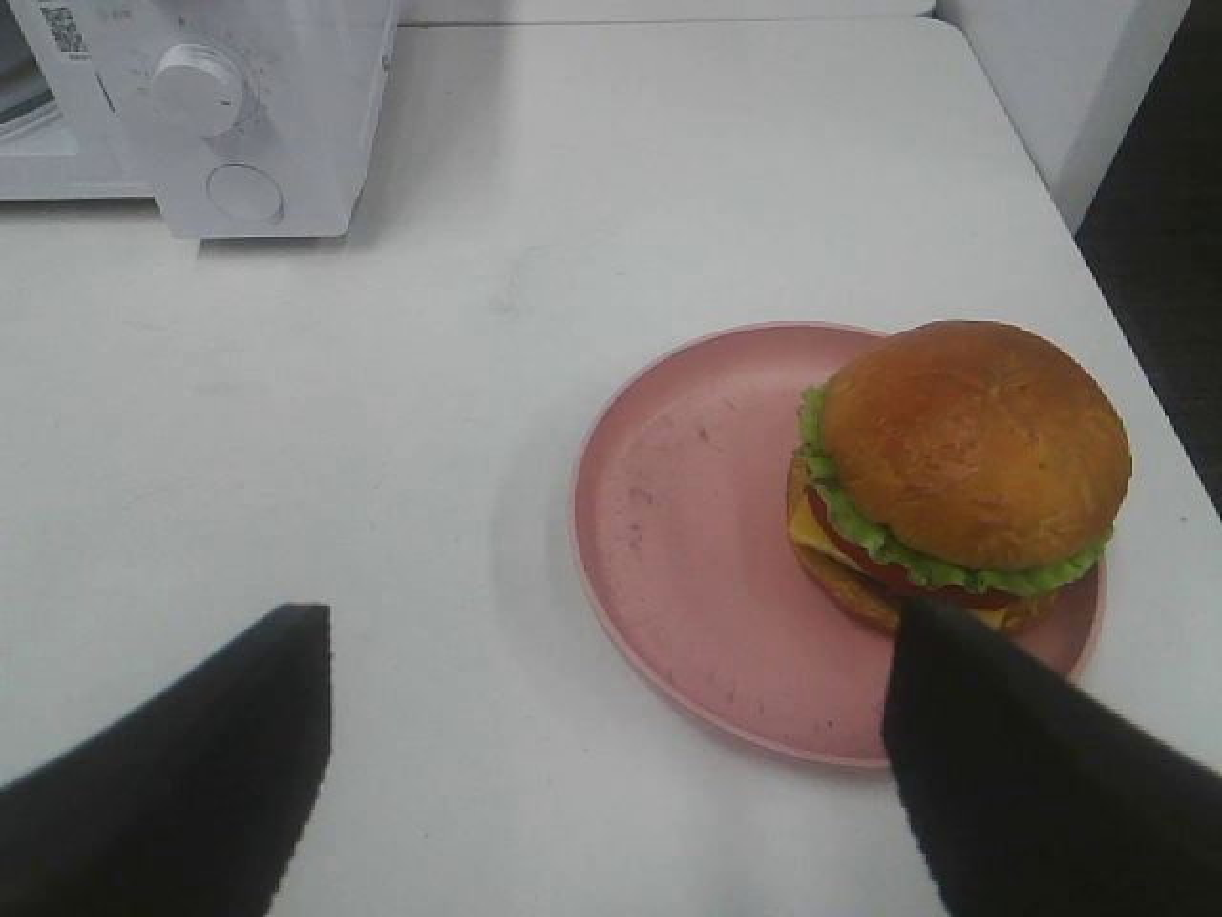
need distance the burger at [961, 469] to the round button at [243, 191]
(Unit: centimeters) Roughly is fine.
37 centimeters
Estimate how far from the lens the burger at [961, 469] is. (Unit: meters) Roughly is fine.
0.31 meters
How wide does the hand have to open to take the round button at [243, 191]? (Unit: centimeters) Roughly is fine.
4 centimeters
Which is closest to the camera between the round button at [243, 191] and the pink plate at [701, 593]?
the pink plate
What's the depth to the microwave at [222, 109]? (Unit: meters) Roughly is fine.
0.43 meters
